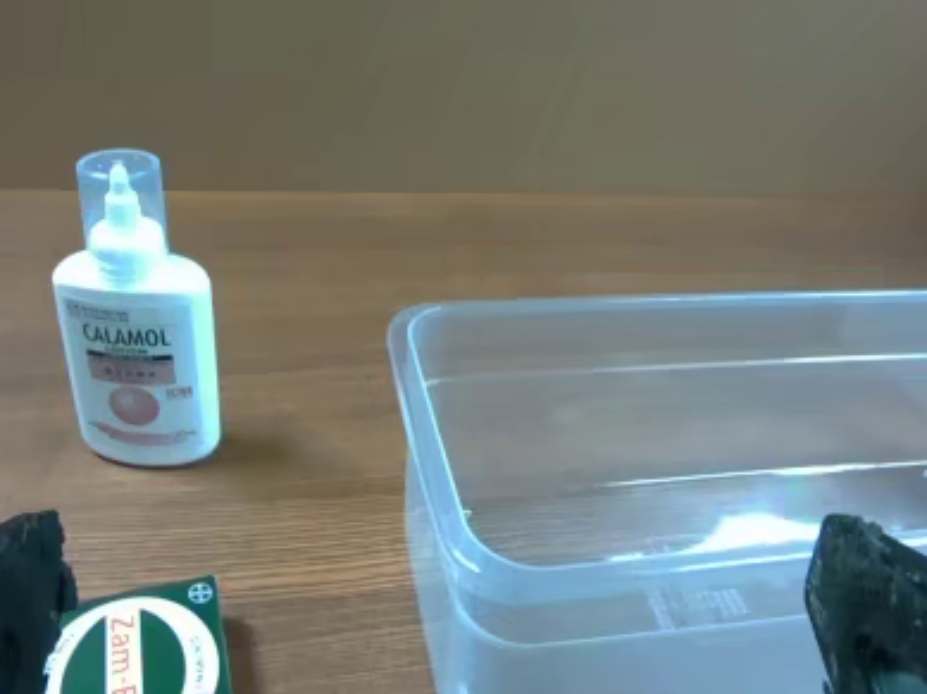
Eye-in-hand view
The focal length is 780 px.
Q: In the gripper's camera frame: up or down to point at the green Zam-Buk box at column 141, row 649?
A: Down.
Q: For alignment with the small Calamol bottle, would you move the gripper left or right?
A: Left.
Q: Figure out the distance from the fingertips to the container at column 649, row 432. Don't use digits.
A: Twenty-seven centimetres.
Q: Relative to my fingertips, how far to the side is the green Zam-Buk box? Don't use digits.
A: Nine centimetres left.
